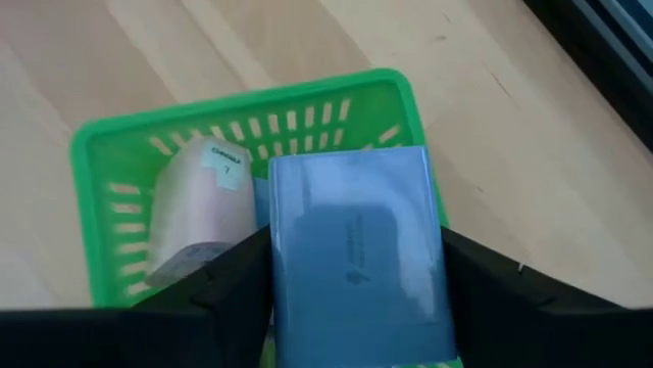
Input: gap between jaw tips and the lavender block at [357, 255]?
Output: Distance is 2.5 cm.
